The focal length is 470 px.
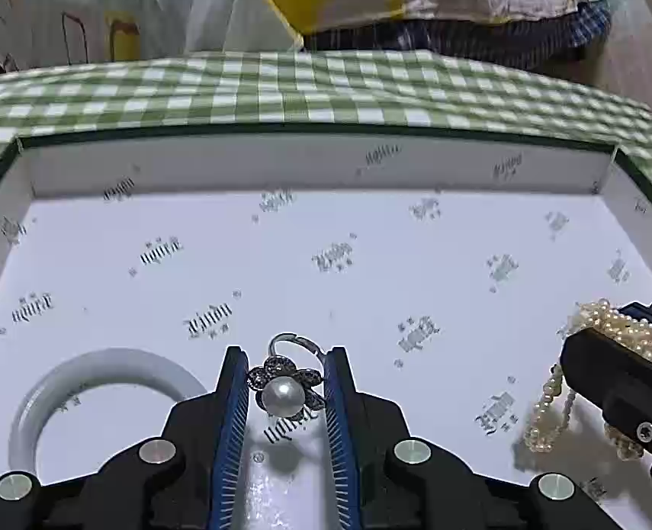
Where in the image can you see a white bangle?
(36, 403)

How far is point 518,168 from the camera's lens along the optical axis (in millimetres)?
231

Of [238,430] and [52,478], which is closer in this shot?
[238,430]

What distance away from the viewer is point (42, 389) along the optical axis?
131 mm

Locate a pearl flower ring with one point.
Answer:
[285, 390]

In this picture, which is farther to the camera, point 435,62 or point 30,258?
point 435,62

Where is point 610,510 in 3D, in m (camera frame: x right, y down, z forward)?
(0.099, 0.084, 0.123)

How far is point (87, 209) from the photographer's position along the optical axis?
0.193 metres

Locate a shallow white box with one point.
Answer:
(326,171)

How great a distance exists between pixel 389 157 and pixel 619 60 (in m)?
1.538

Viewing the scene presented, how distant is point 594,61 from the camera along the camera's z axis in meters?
1.303

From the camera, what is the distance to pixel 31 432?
4.73 inches

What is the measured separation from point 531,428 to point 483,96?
31.7cm

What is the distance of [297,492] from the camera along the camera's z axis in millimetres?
124

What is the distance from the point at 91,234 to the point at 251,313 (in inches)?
3.19

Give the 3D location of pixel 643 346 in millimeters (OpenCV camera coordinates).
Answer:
(88, 23, 107)

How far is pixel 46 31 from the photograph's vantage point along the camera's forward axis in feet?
2.135

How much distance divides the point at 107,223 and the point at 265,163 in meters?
0.076

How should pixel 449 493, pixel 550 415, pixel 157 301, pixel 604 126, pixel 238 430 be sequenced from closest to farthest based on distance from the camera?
pixel 449 493, pixel 238 430, pixel 550 415, pixel 157 301, pixel 604 126

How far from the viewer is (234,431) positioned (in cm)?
8.8
